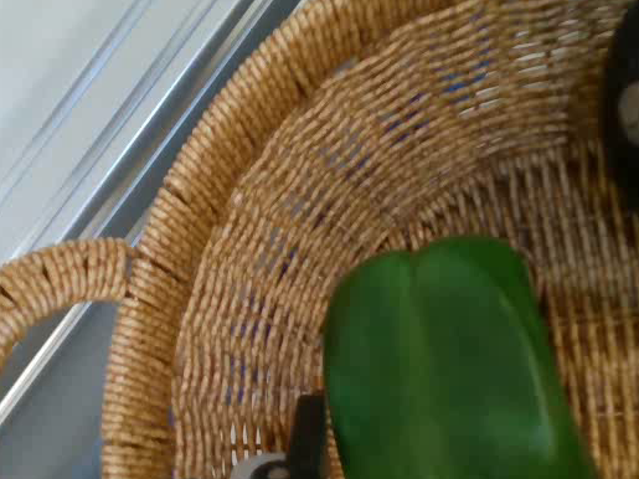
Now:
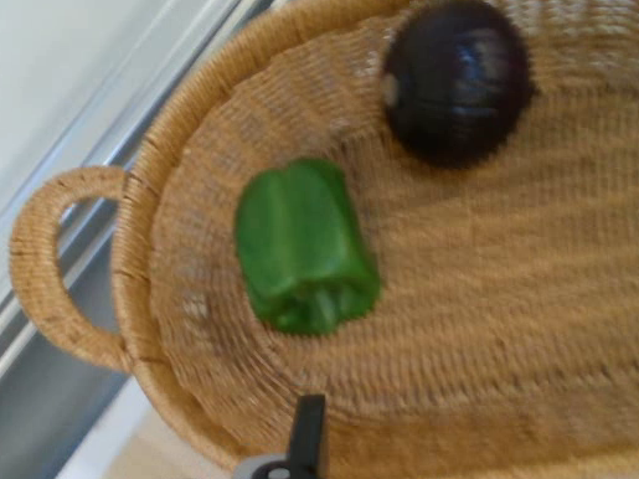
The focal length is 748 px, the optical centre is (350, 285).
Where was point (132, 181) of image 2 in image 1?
[139, 266]
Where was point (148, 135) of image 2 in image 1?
[168, 180]
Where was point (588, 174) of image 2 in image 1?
out of view
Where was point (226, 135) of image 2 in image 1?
[303, 164]
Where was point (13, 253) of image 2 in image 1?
out of view
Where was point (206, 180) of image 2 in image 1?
[269, 238]
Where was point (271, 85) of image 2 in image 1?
[385, 77]
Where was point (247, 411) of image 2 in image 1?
out of view
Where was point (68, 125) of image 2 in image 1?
[55, 108]
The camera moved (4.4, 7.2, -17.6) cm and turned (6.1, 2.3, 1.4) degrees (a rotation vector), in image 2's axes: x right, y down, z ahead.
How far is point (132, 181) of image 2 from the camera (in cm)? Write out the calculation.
Same point in image 1: (139, 266)
Lens distortion: small
Corrected for the turn = (139, 266) rotated by (-6.1, -2.3, -1.4) degrees = (106, 352)
Disparity in y = 352 - 181 = 171 px
Pixels from centre = 352 - 285 = 67 px
Depth = (focal length × move down - pixels from centre × move ahead) / disparity = (748 × 7.2 - 67 × (-17.6)) / 171 = (5385.6 - (-1179.2)) / 171 = 6564.8 / 171 = 38.4 cm
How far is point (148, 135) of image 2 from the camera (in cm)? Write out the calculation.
Same point in image 1: (168, 180)
Lens distortion: small
Corrected for the turn = (168, 180) rotated by (-6.1, -2.3, -1.4) degrees = (136, 264)
Disparity in y = 264 - 135 = 129 px
Pixels from centre = 264 - 285 = -21 px
Depth = (focal length × move down - pixels from centre × move ahead) / disparity = (748 × 7.2 - (-21) × (-17.6)) / 129 = (5385.6 - 369.6) / 129 = 5016 / 129 = 38.9 cm
